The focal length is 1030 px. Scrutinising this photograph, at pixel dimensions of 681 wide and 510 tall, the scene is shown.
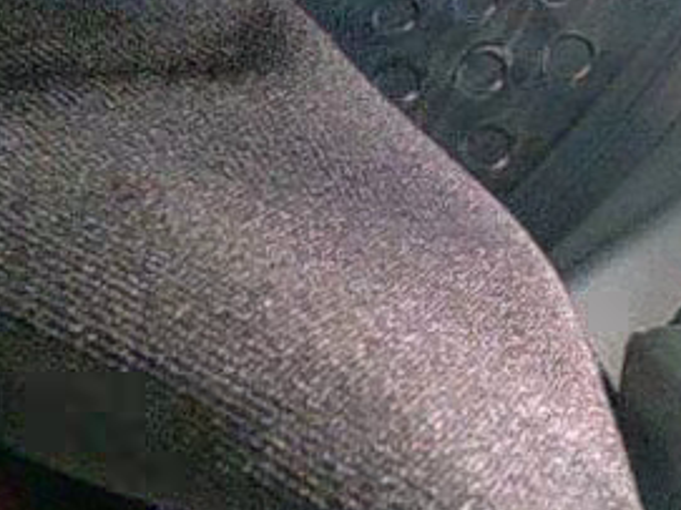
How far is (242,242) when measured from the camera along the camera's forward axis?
60mm

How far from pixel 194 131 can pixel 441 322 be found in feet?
0.063

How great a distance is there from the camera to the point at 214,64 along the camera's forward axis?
0.069 metres

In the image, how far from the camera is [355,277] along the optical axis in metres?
0.061

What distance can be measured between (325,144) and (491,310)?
0.051 ft

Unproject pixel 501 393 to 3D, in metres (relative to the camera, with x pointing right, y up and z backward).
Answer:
(0.010, -0.008, -0.059)

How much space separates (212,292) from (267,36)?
0.023 meters

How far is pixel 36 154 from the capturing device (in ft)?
0.197

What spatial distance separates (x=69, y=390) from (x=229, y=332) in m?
0.010

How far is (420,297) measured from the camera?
0.062 m

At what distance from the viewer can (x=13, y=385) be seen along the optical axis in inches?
2.43

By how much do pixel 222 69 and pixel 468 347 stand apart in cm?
2.5

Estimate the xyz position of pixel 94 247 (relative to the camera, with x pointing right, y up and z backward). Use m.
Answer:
(-0.013, 0.000, -0.058)

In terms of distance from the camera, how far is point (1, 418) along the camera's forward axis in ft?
0.216

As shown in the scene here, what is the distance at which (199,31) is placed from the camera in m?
0.068

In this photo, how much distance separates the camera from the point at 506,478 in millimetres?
55

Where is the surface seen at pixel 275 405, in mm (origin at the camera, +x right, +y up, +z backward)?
(-3, -8, -55)

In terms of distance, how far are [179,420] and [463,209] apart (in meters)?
0.026
